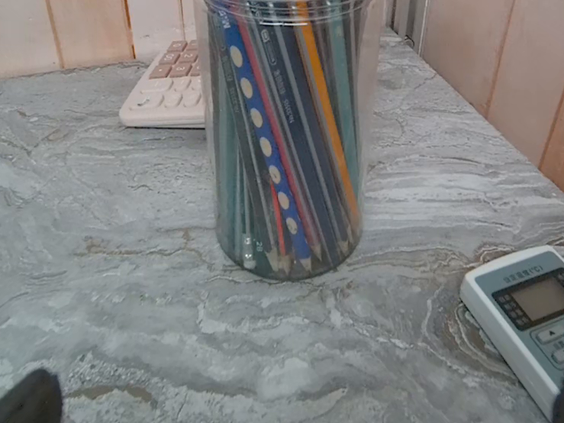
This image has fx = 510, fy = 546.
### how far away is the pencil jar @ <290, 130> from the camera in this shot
about 226 mm

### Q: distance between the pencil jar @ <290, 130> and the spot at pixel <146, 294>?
about 111 mm

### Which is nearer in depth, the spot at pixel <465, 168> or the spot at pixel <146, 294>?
the spot at pixel <146, 294>

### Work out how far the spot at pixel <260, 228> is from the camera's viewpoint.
about 262 mm

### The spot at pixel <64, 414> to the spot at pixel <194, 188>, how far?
about 135 mm

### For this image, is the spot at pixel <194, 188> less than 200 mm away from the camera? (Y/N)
N

